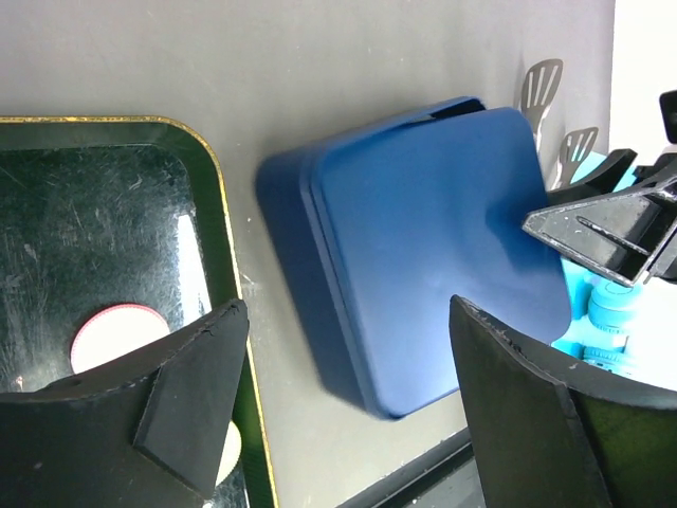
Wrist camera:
Could you check if point column 475, row 290 is closer to the camera than 50 centimetres? Write 1 for yes and 0 for no.
Answer: 1
What's the depth to point column 345, row 414? A rough figure will do. Answer in a sentence.
Answer: I'd estimate 32 centimetres.
In this picture, how far from the camera is point column 246, row 227? A rough figure will do. Tell me briefly.
Answer: 25 centimetres, roughly.
Farther one, point column 625, row 362 or point column 131, row 170? Answer in a sentence.
Answer: Point column 625, row 362 sits farther back.
Could you estimate how far point column 563, row 24 is from the camera? A rough figure will do. Answer in a sentence.
Answer: That's 53 centimetres.
Distance between point column 563, row 24 and point column 131, row 170 please
A rough figure will do. Answer in a sentence.
Answer: It's about 57 centimetres.
